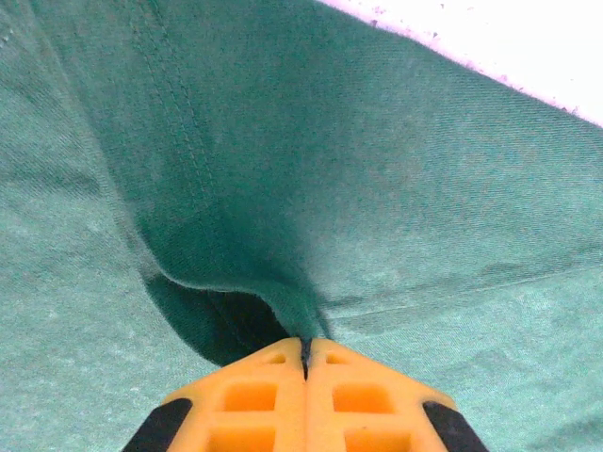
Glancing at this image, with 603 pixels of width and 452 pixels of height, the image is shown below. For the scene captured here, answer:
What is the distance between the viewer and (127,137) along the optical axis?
0.091m

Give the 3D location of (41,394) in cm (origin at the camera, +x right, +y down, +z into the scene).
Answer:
(-8.8, 5.7, 12.3)

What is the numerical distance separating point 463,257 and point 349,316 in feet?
0.149

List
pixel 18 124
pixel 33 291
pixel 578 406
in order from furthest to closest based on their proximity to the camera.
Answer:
1. pixel 578 406
2. pixel 33 291
3. pixel 18 124

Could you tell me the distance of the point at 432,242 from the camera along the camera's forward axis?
4.83 inches

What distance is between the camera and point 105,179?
0.095 metres

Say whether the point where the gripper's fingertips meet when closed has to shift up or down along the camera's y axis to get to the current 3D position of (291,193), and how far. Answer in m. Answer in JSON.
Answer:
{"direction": "up", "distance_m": 0.044}

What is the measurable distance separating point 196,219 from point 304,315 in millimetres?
46

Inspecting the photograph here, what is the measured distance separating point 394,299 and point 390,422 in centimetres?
8.1

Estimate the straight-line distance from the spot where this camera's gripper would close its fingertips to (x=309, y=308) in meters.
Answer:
0.033

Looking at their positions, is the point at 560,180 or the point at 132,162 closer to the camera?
the point at 132,162

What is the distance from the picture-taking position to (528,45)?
106 millimetres

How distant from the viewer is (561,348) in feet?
0.565

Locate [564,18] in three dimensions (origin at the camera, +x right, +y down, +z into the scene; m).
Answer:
(0.076, -0.060, 0.104)

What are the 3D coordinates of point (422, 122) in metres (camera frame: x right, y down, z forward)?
(0.034, -0.028, 0.101)

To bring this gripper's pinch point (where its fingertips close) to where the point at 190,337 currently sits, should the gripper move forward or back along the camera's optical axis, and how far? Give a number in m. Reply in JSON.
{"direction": "forward", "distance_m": 0.029}

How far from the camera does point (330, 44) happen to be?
90 millimetres

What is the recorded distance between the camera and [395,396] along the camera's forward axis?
6.5 centimetres

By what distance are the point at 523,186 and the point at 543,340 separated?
0.090m

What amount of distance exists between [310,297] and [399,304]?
35 mm

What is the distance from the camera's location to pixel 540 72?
0.362ft

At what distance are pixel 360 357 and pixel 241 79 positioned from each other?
72mm

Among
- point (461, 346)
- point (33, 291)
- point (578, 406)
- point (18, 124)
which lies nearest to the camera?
point (18, 124)

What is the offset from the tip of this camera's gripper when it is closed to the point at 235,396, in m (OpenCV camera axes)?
(-0.014, -0.002, -0.023)

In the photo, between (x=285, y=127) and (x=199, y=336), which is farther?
(x=199, y=336)

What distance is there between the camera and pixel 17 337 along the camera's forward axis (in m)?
0.112

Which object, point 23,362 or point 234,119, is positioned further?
point 23,362
